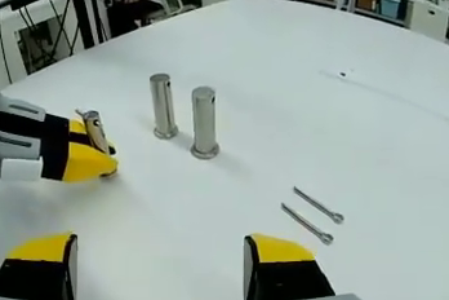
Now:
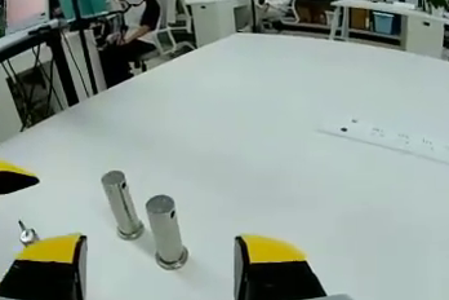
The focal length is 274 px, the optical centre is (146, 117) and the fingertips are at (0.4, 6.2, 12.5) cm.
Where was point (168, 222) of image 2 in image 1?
[209, 109]
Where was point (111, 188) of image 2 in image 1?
[158, 85]
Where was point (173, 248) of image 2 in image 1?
[208, 140]
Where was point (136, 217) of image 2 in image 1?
[173, 118]
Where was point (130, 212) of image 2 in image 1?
[170, 112]
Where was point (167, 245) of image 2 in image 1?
[203, 135]
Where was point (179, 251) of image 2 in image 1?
[213, 144]
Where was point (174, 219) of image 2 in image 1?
[213, 107]
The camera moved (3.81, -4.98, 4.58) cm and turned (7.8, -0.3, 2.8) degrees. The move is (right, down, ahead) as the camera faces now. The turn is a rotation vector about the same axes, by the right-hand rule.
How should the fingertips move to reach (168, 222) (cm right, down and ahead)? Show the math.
Match in image 1: (209, 109)
Lens distortion: too large to triangulate
Depth by eye ≈ 17.2 cm
Right of the camera ≈ 1.5 cm
Down from the camera ≈ 7.0 cm
From the fingertips = (right, down, depth) − fingertips = (1.5, 7.0, 17.2) − (0.4, 6.2, 12.5) = (1.1, 0.8, 4.7) cm
Is that point where the fingertips would close? no
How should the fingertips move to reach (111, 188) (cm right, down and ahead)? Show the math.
Match in image 1: (158, 85)
Lens distortion: small
With the camera's turn undone = (158, 85) rotated by (-7.8, 0.3, -2.8) degrees = (159, 122)
Shift in y = 122 − 188 = -66 px
Pixels from centre = 122 − 117 = 5 px
Depth = (focal length × move down − pixels from centre × move ahead) ÷ shift = (274 × (-4.98) − 5 × 4.58) ÷ (-66) = (-1364.52 − 22.9) ÷ (-66) = -1387.42 ÷ (-66) = 21.0 cm
Right of the camera ≈ -2.7 cm
Down from the camera ≈ 5.6 cm
From the fingertips = (right, down, depth) − fingertips = (-2.7, 5.6, 21.0) − (0.4, 6.2, 12.5) = (-3.1, -0.6, 8.5) cm
Is that point where the fingertips would close? no
